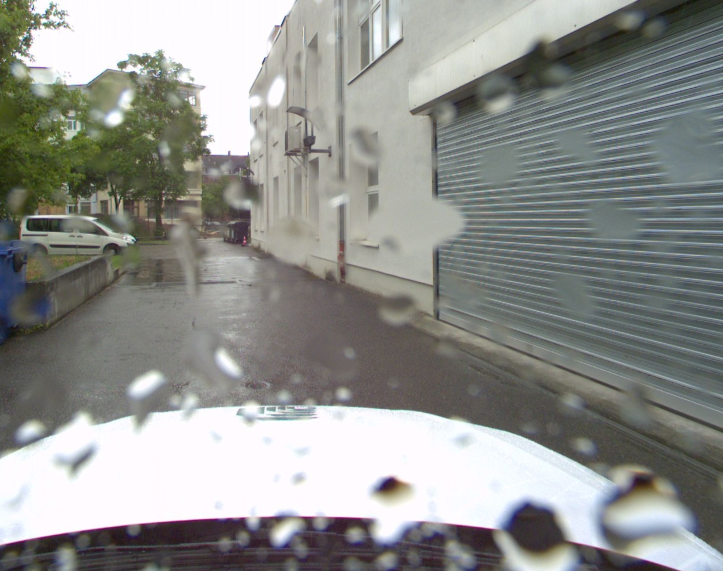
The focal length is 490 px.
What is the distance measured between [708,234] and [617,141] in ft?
3.59

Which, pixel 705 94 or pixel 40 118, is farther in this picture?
pixel 40 118

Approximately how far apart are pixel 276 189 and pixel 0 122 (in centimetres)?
1186

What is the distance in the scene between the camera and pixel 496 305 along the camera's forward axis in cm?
664

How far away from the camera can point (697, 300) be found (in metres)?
4.31

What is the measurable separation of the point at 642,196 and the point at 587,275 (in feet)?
3.09

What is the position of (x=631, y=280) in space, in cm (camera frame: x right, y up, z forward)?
(230, 9, 484)

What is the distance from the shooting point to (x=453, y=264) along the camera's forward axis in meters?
7.55

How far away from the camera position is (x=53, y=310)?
6633 mm

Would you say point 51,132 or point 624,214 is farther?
point 51,132

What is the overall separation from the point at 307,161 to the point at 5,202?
8229mm

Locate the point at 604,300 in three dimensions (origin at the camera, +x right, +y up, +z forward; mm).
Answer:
(2181, -91, 5108)

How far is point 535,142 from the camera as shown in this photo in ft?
18.7

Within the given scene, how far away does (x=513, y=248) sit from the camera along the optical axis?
6242 millimetres

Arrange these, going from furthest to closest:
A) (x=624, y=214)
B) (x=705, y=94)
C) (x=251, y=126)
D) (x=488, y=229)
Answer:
(x=251, y=126), (x=488, y=229), (x=624, y=214), (x=705, y=94)

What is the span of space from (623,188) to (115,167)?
121ft

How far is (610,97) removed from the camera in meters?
4.76

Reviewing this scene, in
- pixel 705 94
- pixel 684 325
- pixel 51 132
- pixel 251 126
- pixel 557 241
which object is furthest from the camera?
pixel 251 126

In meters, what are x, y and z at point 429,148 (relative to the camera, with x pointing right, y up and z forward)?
(1.02, 2.17, 7.83)

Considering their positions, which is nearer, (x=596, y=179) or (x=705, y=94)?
(x=705, y=94)

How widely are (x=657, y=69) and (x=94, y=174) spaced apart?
120ft

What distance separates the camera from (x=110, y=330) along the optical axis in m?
6.52

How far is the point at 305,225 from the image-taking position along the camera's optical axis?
1496 cm
